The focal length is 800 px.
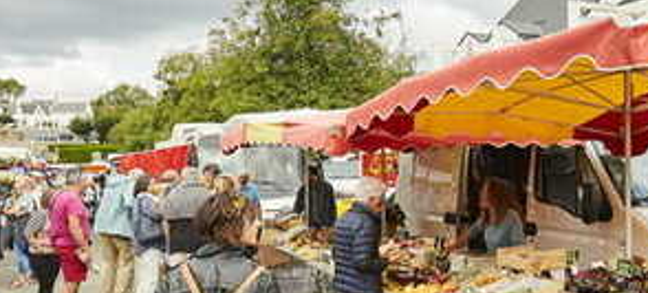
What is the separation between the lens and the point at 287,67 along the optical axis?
20576mm

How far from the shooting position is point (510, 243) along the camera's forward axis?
7.26 meters

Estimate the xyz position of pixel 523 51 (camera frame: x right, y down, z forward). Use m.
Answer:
(1.00, -0.47, 3.90)

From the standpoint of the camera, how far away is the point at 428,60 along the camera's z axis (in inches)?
1672

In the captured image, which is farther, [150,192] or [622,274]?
[150,192]

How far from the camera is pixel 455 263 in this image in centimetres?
687

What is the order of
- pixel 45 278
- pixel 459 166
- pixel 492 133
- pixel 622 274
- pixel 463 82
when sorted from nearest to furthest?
1. pixel 463 82
2. pixel 622 274
3. pixel 492 133
4. pixel 459 166
5. pixel 45 278

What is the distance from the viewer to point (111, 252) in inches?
450

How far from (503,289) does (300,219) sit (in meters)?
6.34

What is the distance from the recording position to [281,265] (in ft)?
39.5

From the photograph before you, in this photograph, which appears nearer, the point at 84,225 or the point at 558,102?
the point at 558,102

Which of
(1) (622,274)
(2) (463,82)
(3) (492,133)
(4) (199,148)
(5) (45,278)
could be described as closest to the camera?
(2) (463,82)

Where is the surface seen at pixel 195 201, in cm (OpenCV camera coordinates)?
(-135, 59, 880)

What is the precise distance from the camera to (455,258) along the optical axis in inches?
274

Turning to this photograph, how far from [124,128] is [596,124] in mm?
55593

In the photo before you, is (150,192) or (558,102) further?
(150,192)

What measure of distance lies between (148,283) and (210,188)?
4.26 ft

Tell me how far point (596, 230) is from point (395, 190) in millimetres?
4004

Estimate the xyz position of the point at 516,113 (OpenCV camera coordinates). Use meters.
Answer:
(1.53, -0.26, 6.19)

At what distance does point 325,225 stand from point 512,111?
4971 millimetres

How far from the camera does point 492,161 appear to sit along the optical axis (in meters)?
8.11

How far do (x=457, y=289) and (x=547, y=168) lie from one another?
1.97 meters

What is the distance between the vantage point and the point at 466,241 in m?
7.83
